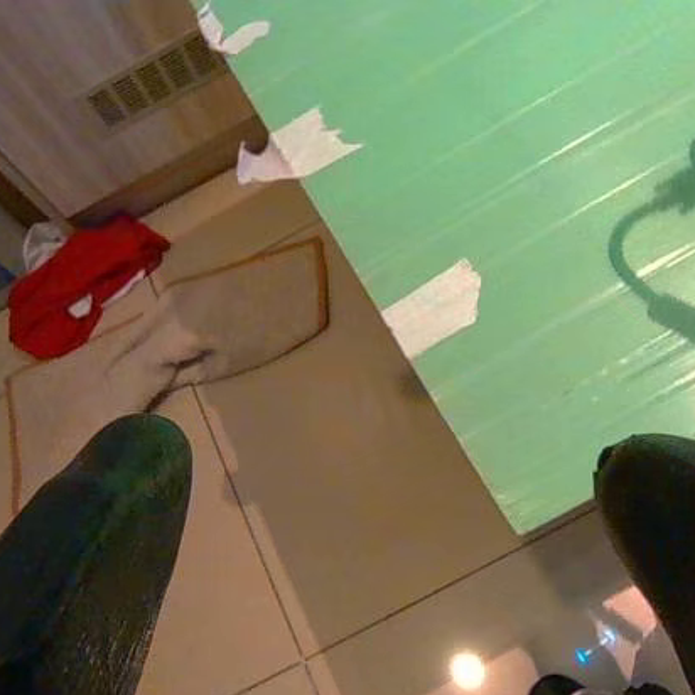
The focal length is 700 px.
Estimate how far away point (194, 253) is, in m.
1.015
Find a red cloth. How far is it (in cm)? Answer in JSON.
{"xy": [96, 262], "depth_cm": 99.5}
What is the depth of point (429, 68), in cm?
39.1
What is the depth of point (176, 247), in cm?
102.9
